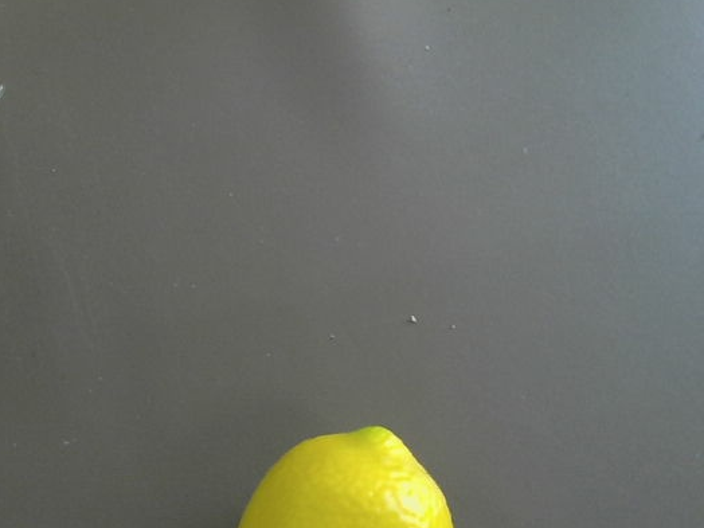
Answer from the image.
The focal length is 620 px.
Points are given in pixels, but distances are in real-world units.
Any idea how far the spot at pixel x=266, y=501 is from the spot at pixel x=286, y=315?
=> ~0.084 m
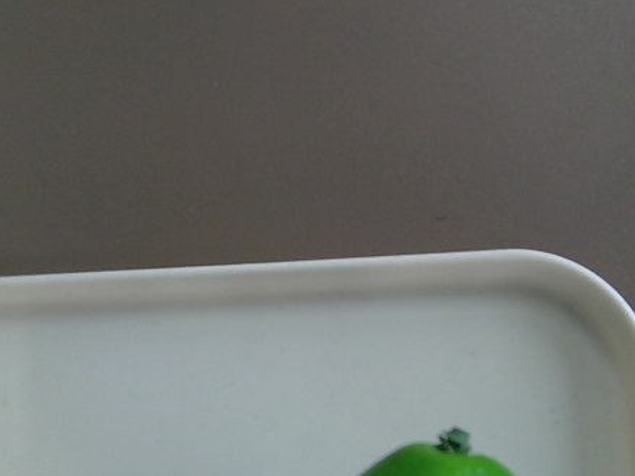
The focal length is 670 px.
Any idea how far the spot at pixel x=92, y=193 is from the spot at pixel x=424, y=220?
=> ~0.103 m
